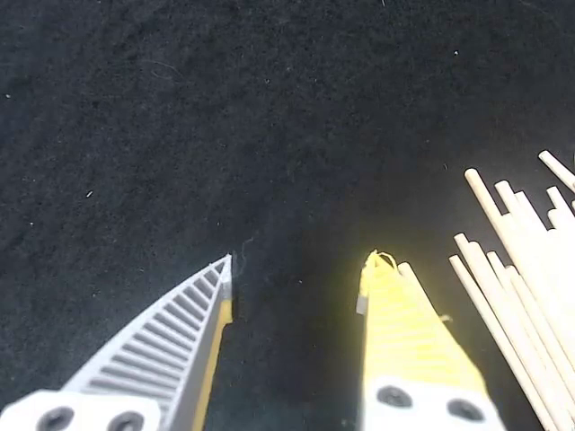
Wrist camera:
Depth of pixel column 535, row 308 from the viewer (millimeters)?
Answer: Measured from the camera, pixel column 535, row 308 is 192 mm away.
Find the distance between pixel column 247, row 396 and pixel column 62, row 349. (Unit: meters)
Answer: The segment joining pixel column 247, row 396 and pixel column 62, row 349 has a length of 0.079 m.
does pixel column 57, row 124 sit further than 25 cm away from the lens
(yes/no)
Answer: No
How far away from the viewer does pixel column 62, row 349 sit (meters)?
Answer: Looking through the camera, pixel column 62, row 349 is about 0.168 m away.
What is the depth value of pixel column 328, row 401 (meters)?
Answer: The distance between the lens and pixel column 328, row 401 is 0.178 m.
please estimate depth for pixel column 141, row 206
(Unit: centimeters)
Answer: In camera coordinates, pixel column 141, row 206 has a depth of 17.8 cm.
